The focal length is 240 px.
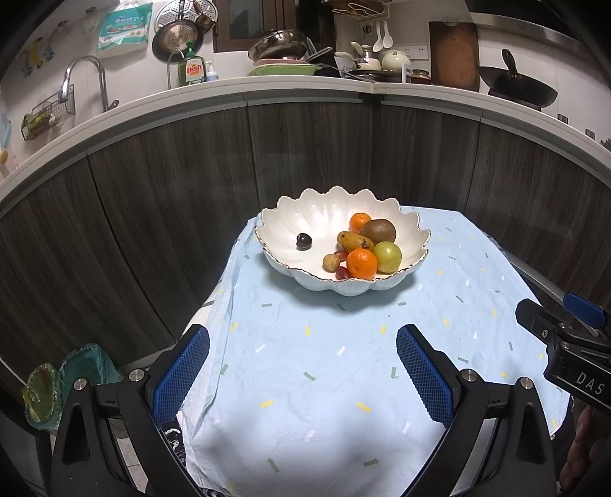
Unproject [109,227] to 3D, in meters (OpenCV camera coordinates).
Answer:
(-0.460, -0.077, 0.414)

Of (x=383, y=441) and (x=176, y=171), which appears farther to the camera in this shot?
(x=176, y=171)

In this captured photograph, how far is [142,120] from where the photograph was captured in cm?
34.8

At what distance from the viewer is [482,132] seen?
39.7 cm

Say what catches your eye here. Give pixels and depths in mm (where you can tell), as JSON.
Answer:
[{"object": "green fruit", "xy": [387, 256], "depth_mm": 333}, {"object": "sink tap", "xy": [103, 84]}, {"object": "kiwi", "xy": [378, 229], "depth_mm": 379}, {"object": "small mango", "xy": [354, 241], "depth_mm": 359}, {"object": "dark plum", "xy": [304, 241], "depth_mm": 404}, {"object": "white scalloped bowl", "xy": [290, 218], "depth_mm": 447}]

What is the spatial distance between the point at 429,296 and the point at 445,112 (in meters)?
0.515

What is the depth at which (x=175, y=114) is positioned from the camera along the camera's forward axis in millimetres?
385

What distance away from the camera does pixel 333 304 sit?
0.320 meters

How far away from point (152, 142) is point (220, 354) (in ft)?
1.499

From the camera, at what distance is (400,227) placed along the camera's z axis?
0.410 m

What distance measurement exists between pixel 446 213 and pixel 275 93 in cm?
53.5

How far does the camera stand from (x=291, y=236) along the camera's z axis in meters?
0.433

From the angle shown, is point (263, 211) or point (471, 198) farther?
point (471, 198)

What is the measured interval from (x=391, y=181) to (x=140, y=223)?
76.9 cm

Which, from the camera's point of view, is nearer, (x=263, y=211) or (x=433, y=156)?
(x=263, y=211)

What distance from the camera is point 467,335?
0.819ft

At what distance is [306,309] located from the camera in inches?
12.38

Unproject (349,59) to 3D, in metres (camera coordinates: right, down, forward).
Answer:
(0.255, -1.085, 0.911)
